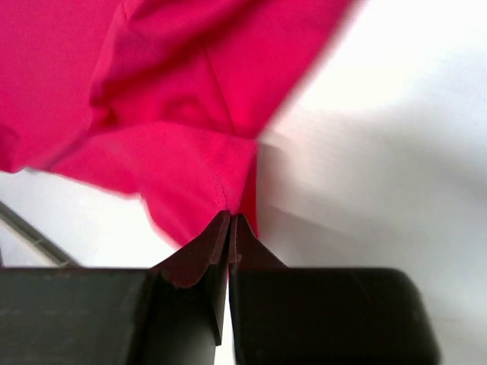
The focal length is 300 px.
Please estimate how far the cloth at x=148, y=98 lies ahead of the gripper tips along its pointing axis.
It's 3.6 in.
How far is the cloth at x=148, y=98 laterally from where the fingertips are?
2.3 in to the left to line up with the cloth at x=148, y=98.
